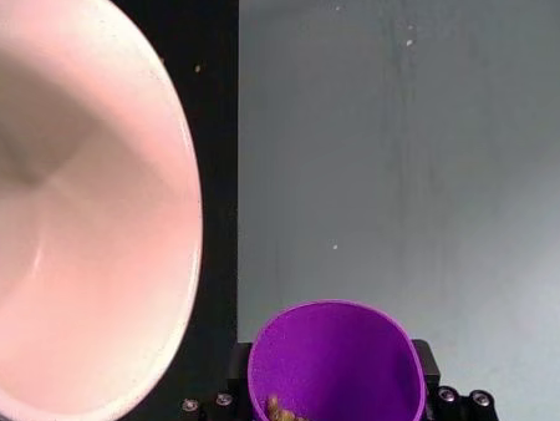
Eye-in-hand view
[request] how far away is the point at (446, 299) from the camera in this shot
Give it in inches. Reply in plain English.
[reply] Seen from the camera, the point at (446, 299) lies at a depth of 26.7 inches.
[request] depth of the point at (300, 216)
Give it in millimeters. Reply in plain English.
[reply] Relative to the camera, the point at (300, 216) sits at a depth of 761 millimeters.
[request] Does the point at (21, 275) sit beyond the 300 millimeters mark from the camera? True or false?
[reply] False.
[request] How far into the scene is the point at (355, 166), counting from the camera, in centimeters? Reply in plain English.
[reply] The camera sees the point at (355, 166) at a depth of 75.1 centimeters.
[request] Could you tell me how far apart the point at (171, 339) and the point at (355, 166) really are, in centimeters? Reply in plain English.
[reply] The actual distance between the point at (171, 339) and the point at (355, 166) is close to 59.8 centimeters.
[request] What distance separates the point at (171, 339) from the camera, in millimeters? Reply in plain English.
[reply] The depth of the point at (171, 339) is 186 millimeters.
